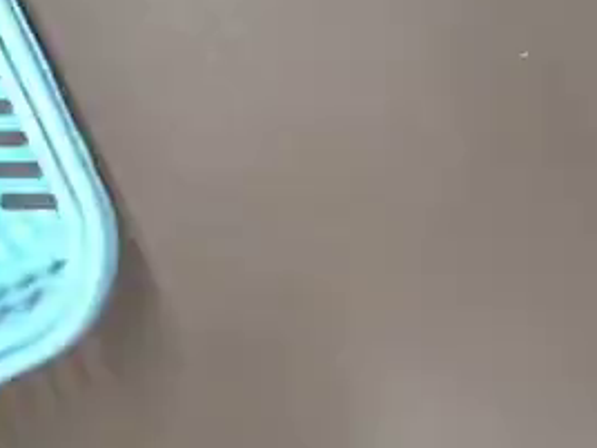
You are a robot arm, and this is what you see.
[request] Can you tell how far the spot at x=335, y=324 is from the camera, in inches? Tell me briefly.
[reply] Maybe 22.3 inches.
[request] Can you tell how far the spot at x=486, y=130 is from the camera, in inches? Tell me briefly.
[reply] Maybe 22.2 inches.
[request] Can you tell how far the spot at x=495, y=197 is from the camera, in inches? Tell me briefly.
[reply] Maybe 22.3 inches.
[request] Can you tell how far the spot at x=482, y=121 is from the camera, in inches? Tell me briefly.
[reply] Maybe 22.1 inches.
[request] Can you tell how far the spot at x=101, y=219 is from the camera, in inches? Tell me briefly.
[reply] Maybe 14.6 inches.
